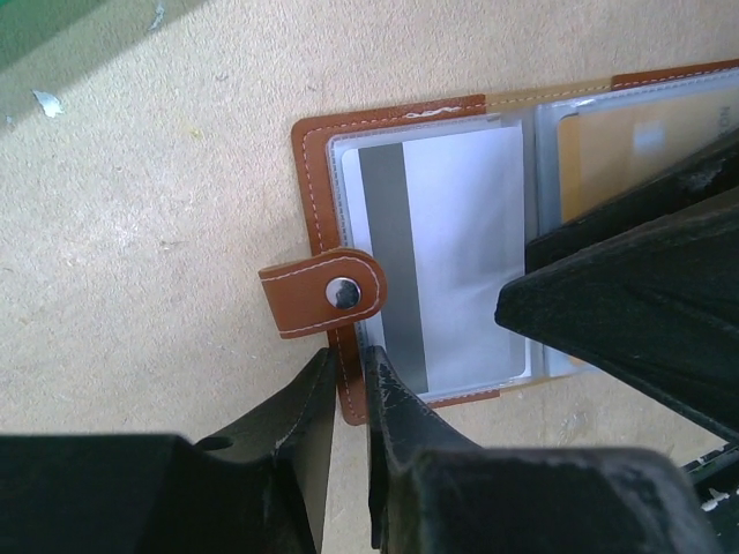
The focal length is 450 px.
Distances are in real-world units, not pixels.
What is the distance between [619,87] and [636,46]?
13 millimetres

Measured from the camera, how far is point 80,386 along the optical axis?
0.141 m

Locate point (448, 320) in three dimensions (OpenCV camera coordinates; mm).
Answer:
(24, 13, 150)

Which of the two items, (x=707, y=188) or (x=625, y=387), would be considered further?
(x=625, y=387)

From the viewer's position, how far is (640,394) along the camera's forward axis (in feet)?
0.600

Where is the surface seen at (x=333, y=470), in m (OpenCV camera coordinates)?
(-0.016, 0.071, 0.168)

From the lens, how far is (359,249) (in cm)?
13.1

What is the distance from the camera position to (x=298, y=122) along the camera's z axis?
0.423 feet

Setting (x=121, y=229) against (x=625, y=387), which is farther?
(x=625, y=387)

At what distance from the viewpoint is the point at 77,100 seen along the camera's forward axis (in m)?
0.118

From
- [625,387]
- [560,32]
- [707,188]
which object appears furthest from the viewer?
[625,387]

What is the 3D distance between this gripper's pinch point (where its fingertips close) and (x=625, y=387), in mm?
116

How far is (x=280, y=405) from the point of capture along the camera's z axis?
0.092m

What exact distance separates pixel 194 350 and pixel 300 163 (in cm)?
6.9

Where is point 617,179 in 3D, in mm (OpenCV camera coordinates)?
(78, -33, 143)

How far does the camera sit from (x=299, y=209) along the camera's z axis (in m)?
0.137

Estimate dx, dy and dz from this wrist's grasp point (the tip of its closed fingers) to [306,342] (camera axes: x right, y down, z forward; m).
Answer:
(-0.015, -0.004, 0.002)

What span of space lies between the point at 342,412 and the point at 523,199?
96mm

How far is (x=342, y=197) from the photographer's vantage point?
0.135m

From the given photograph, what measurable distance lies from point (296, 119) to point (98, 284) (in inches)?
3.01

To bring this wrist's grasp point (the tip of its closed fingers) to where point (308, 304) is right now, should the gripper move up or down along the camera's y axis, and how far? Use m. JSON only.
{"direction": "up", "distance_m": 0.018}

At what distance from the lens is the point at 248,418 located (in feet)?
0.283

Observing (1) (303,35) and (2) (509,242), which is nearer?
(1) (303,35)

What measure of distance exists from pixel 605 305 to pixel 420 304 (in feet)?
0.185

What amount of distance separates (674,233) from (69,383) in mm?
171

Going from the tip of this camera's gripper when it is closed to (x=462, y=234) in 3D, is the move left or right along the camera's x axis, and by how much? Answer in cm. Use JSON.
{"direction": "right", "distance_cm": 3.6}

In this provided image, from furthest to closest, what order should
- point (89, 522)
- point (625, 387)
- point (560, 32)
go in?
point (625, 387)
point (560, 32)
point (89, 522)
